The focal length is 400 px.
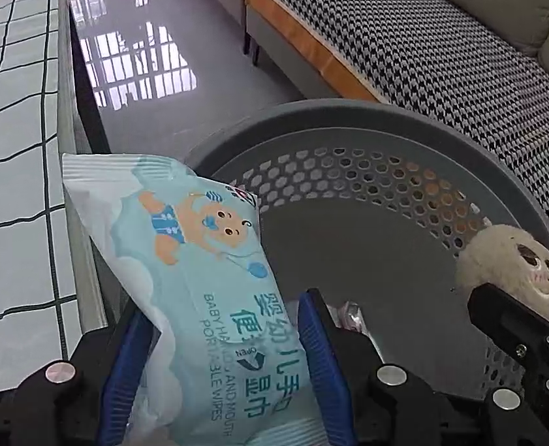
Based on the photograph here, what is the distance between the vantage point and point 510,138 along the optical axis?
2.170ft

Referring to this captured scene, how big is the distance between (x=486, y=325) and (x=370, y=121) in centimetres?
16.8

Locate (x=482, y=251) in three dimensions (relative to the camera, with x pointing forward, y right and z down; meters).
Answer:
(0.152, 0.088, 0.013)

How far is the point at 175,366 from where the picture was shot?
89 millimetres

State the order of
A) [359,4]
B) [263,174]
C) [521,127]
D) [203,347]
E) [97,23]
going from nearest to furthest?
[203,347] < [263,174] < [521,127] < [359,4] < [97,23]

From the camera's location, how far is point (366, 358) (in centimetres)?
8.9

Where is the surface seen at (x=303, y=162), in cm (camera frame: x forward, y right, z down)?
(28.4, 2.1, -4.3)

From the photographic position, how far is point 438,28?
0.881 metres

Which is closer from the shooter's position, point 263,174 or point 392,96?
point 263,174

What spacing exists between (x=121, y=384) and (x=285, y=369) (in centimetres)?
4.5

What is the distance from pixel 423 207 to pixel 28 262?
27.0cm

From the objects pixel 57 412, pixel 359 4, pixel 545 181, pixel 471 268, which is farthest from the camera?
pixel 359 4

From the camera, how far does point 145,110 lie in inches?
50.24

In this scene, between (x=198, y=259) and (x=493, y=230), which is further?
(x=493, y=230)

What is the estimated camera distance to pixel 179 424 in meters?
0.087

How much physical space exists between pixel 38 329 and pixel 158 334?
7.5cm

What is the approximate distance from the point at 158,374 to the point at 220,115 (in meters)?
1.269

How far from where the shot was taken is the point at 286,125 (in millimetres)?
255

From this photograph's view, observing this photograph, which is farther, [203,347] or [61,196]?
[61,196]

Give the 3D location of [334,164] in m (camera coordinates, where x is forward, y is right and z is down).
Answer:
(0.292, 0.045, -0.042)

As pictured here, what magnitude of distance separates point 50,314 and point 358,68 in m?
0.802

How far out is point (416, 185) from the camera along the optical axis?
0.291m

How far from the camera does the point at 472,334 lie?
0.905 feet
